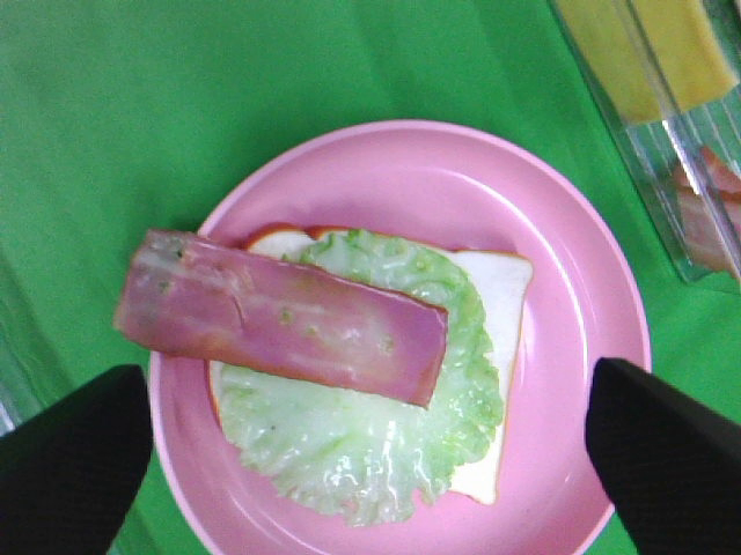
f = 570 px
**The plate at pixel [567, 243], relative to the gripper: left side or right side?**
Right.

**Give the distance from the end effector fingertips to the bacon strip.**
Approx. 10.4cm.

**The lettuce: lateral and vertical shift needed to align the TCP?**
0.2cm right and 8.3cm down.

